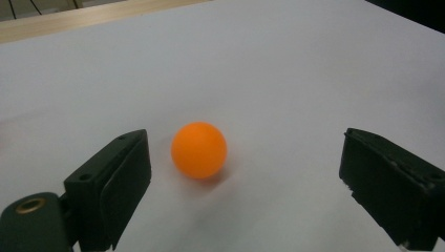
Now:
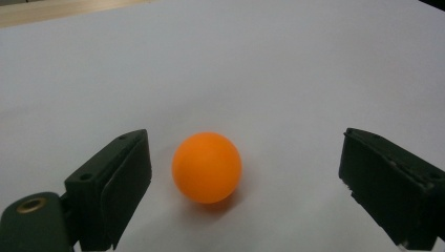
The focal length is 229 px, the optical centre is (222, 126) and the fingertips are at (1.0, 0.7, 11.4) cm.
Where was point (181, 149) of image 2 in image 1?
[177, 136]
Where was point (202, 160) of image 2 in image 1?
[195, 143]
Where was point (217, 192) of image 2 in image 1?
[208, 169]
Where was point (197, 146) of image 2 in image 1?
[191, 133]
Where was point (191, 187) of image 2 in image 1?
[187, 165]
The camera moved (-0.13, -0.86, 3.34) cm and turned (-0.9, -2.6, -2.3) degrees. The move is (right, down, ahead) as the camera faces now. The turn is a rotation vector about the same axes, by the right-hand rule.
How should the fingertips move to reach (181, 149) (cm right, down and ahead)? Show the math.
Match in image 1: (177, 136)
Lens distortion: small
With the camera's turn undone = (177, 136) rotated by (0.9, 2.6, 2.3) degrees = (187, 131)
Disparity in y = 131 − 149 = -18 px
Pixels from centre = 131 − 126 = 5 px
Depth = (focal length × move down − pixels from centre × move ahead) ÷ disparity = (229 × (-0.86) − 5 × 3.34) ÷ (-18) = (-196.94 − 16.7) ÷ (-18) = -213.64 ÷ (-18) = 11.9 cm
Right of the camera = (x − centre x) × depth ÷ focal length = (181 − 222) × 11.9 ÷ 229 = -2.1 cm
Down from the camera = (y − centre y) × depth ÷ focal length = (149 − 126) × 11.9 ÷ 229 = 1.2 cm
From the fingertips = (right, down, depth) − fingertips = (-2.1, 1.2, 11.9) − (1.0, 0.7, 11.4) = (-3.1, 0.5, 0.5) cm
Between the fingers? maybe
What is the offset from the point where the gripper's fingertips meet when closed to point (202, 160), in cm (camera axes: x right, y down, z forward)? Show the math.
Match in image 1: (195, 143)
Lens distortion: small
With the camera's turn undone = (195, 143) rotated by (0.9, 2.6, 2.3) degrees = (205, 138)
Disparity in y = 138 − 160 = -22 px
Pixels from centre = 138 − 126 = 12 px
Depth = (focal length × move down − pixels from centre × move ahead) ÷ disparity = (229 × (-0.86) − 12 × 3.34) ÷ (-22) = (-196.94 − 40.08) ÷ (-22) = -237.02 ÷ (-22) = 10.8 cm
Right of the camera = (x − centre x) × depth ÷ focal length = (202 − 222) × 10.8 ÷ 229 = -0.9 cm
Down from the camera = (y − centre y) × depth ÷ focal length = (160 − 126) × 10.8 ÷ 229 = 1.6 cm
From the fingertips = (right, down, depth) − fingertips = (-0.9, 1.6, 10.8) − (1.0, 0.7, 11.4) = (-1.9, 0.9, -0.6) cm
Between the fingers? yes
